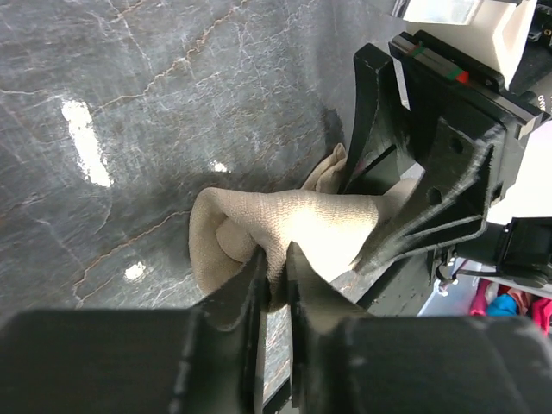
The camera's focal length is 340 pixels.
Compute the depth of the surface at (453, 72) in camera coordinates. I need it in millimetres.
About 144 mm.
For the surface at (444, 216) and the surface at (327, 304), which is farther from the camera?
The surface at (444, 216).
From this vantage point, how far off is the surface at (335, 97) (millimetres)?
About 217 mm.
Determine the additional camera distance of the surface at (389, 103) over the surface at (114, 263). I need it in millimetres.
About 50 mm.
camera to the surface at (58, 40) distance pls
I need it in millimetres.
About 102 mm.
